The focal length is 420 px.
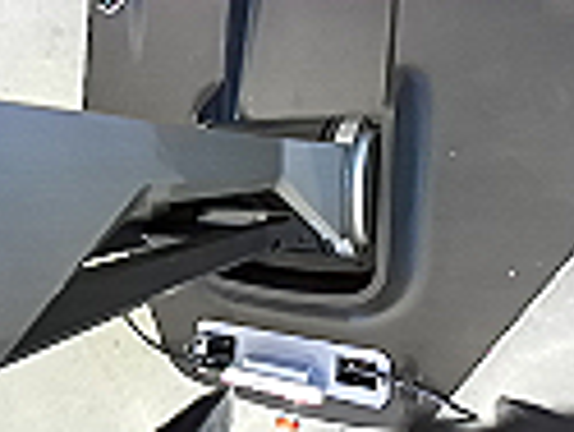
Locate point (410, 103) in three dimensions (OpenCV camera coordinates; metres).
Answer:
(0.112, -0.102, 0.369)

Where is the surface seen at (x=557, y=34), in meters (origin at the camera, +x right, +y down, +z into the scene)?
(0.224, -0.151, 0.333)

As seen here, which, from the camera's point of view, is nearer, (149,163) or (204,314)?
(149,163)

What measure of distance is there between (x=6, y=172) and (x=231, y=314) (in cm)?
37.8

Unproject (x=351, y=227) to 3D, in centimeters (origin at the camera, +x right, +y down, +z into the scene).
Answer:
(5.2, 0.9, 33.0)

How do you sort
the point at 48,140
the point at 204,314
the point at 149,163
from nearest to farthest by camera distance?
the point at 48,140 → the point at 149,163 → the point at 204,314

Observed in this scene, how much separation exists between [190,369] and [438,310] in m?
0.296

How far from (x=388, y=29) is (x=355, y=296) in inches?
10.59

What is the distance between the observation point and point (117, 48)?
1.791ft

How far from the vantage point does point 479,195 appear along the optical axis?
0.352 m

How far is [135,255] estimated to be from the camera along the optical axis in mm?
177

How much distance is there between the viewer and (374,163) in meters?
0.345

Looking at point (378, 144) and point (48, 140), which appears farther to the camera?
point (378, 144)

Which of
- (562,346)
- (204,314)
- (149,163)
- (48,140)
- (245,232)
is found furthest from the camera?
(562,346)

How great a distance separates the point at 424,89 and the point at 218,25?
255 mm

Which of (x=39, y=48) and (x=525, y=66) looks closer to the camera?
(x=525, y=66)

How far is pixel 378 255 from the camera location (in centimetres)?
36.0

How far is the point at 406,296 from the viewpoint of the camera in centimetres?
37.2

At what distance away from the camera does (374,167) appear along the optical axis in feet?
1.134

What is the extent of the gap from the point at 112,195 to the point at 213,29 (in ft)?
1.327

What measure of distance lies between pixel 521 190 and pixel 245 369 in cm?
31.4

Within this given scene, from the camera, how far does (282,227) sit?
10.93 inches

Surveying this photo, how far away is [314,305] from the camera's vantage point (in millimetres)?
414
